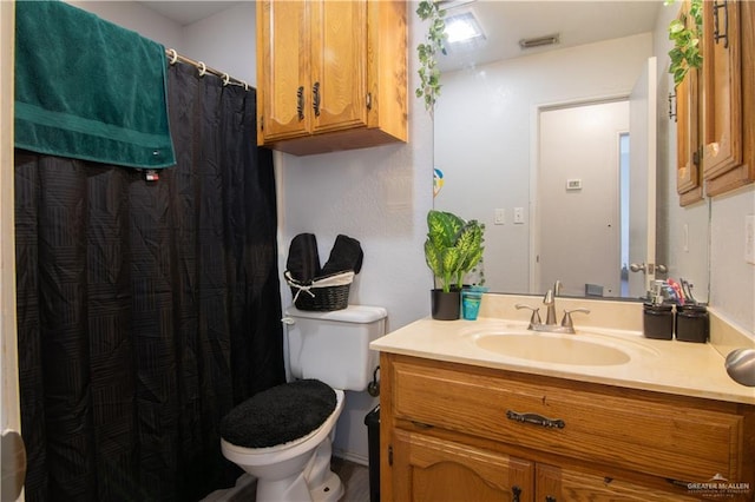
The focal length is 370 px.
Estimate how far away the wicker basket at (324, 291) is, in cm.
163.2
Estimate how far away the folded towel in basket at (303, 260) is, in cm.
172.5
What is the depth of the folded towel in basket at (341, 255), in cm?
172.9
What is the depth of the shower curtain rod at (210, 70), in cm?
156.1
